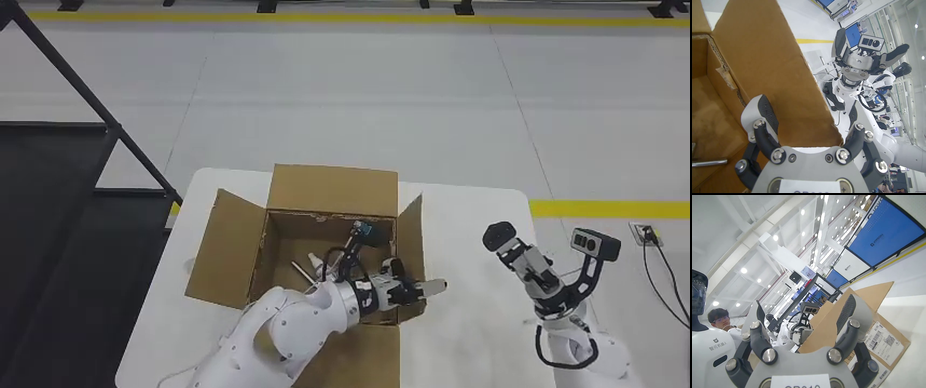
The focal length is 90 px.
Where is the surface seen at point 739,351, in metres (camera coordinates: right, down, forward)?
(-0.055, 0.051, 0.072)

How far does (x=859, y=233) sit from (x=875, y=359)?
2.69m

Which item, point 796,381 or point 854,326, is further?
point 854,326

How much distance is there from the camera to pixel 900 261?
164.5 cm

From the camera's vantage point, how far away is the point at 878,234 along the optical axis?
5.872 ft

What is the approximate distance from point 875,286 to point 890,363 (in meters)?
0.25

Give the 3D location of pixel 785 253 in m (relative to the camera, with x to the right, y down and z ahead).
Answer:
(-0.974, -1.804, 4.239)

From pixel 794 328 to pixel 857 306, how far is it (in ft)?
1.02

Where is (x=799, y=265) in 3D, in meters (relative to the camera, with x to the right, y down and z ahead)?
(-0.286, -1.169, 4.064)

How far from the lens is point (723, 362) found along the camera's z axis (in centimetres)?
31.9

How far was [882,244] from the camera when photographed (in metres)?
1.87

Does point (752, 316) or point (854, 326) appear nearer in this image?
point (854, 326)

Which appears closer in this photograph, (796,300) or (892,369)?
(892,369)

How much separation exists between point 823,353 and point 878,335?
0.898 ft

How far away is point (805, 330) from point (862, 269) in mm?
3154

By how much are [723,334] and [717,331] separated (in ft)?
0.09

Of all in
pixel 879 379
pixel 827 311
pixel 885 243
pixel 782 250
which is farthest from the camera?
pixel 782 250

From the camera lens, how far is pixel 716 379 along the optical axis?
0.27m

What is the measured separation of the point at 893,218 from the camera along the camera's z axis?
1392 millimetres

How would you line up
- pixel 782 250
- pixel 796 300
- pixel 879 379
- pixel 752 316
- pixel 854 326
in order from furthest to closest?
pixel 782 250 → pixel 796 300 → pixel 879 379 → pixel 752 316 → pixel 854 326

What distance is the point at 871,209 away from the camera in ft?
5.09

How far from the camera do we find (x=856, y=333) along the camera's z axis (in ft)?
0.22

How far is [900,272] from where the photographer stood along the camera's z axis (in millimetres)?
1418
